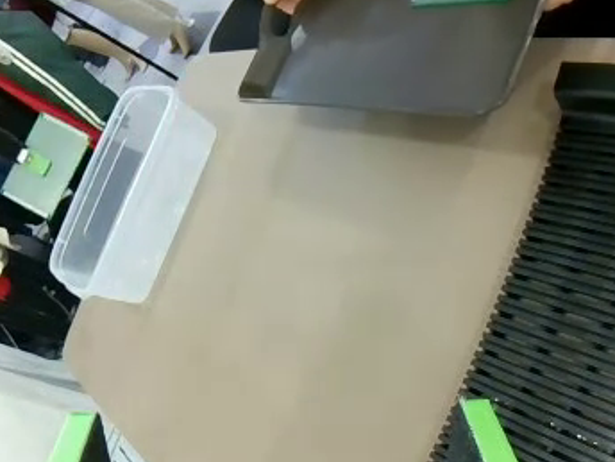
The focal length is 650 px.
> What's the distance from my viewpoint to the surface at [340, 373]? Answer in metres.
around 0.612 m
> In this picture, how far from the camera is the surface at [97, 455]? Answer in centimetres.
around 12.5 cm
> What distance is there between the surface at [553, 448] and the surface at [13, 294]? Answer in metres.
around 2.215 m
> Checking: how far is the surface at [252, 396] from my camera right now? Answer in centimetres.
around 68.9 cm
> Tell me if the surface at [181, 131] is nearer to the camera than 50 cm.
no
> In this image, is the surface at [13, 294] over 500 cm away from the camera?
no
